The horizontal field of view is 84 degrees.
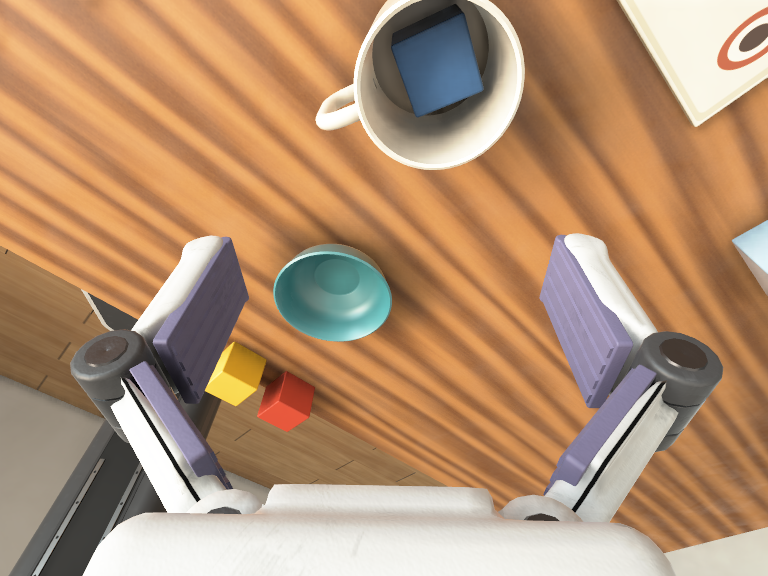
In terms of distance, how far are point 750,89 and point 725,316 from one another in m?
0.27

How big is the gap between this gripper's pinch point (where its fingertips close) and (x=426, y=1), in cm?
26.1

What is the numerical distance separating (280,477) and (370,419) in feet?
6.11

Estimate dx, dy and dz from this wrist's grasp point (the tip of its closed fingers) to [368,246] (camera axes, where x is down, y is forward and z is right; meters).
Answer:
(-0.036, 0.309, -0.019)

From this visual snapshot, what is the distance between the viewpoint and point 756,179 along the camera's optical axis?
15.20 inches

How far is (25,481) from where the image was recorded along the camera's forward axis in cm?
164.0

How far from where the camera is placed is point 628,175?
388 mm

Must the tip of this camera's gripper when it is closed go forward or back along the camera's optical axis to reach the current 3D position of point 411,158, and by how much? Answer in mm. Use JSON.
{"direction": "forward", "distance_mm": 149}

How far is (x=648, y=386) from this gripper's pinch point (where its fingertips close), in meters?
0.08

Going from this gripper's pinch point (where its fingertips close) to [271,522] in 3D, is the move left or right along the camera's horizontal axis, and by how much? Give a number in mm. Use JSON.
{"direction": "left", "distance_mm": 17}

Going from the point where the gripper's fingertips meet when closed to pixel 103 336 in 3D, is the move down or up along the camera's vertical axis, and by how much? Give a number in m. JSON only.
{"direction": "down", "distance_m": 0.018}

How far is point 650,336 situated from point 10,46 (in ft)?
1.55

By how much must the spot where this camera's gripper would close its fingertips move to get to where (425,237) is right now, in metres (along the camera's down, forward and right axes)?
(-0.044, 0.300, 0.040)

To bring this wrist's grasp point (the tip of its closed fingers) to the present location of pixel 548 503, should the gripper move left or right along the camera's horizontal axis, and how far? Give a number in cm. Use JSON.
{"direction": "right", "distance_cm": 2.3}

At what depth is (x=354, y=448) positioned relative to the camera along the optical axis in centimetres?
203.9

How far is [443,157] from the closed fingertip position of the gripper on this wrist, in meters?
0.18

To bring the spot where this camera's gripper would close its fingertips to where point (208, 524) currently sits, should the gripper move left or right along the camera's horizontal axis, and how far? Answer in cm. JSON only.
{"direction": "left", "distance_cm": 2.4}

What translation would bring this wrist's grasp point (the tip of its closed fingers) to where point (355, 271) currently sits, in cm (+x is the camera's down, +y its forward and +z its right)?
(-1.1, 32.2, -3.3)

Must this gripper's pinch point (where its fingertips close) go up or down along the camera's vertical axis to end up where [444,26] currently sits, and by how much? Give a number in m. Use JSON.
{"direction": "up", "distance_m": 0.158}

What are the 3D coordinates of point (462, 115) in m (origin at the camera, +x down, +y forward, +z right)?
(-0.133, 0.330, 0.060)
